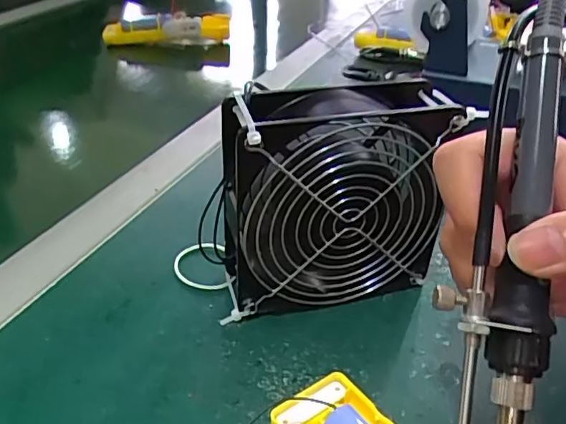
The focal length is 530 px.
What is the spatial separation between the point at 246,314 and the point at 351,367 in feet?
0.21

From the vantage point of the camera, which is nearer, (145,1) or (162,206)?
(162,206)

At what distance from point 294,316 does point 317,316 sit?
0.043 ft

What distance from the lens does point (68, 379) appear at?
0.886ft

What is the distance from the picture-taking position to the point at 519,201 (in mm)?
185

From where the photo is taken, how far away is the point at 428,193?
291 millimetres

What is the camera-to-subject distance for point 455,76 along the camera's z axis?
42.6cm

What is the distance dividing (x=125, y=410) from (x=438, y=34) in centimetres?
33.4

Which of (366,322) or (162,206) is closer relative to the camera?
(366,322)

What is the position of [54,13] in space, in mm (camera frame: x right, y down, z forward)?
(-467, -407, 1091)

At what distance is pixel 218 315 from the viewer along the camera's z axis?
1.007ft

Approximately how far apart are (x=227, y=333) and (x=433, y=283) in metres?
0.14

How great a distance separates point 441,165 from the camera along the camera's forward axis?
193 mm

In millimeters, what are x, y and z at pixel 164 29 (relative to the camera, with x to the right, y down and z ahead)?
(-152, -234, 686)

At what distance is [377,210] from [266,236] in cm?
6.1

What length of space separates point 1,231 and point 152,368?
0.89m

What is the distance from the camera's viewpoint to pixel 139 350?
0.29 meters

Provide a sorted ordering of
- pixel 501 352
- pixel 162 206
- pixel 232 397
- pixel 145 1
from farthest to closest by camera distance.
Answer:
pixel 145 1, pixel 162 206, pixel 232 397, pixel 501 352

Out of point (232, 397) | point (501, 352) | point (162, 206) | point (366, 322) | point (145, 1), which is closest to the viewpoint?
point (501, 352)

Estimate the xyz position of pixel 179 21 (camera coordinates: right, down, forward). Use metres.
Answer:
(-0.132, -0.243, 0.680)

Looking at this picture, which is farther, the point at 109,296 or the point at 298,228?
the point at 109,296

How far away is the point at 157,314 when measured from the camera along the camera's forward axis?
0.31 m

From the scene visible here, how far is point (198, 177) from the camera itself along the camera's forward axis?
1.389ft
